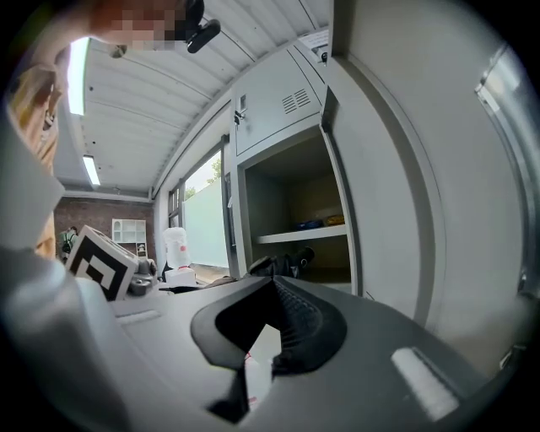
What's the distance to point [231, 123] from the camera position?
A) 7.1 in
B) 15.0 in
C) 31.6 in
B)
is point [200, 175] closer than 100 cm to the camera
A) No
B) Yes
A)
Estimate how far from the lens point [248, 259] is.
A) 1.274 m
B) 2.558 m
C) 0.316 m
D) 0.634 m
C)
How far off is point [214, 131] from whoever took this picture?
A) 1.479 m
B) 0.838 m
A)
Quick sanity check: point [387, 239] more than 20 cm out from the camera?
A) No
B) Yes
A)
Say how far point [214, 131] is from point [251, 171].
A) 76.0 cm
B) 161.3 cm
B)
